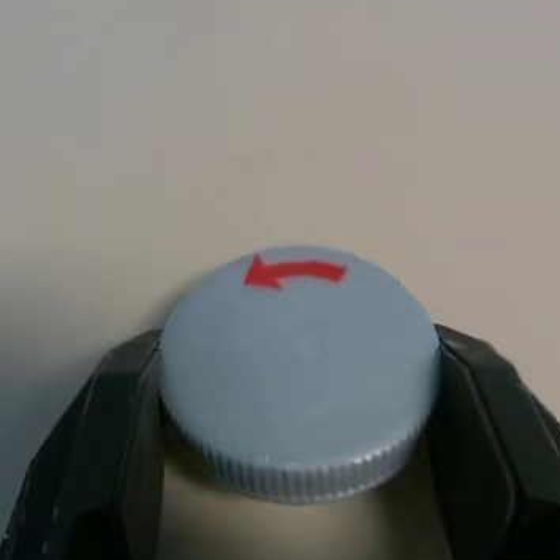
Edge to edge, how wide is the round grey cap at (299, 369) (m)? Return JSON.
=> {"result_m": 0.049}
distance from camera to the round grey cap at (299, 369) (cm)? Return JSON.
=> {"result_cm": 10.9}
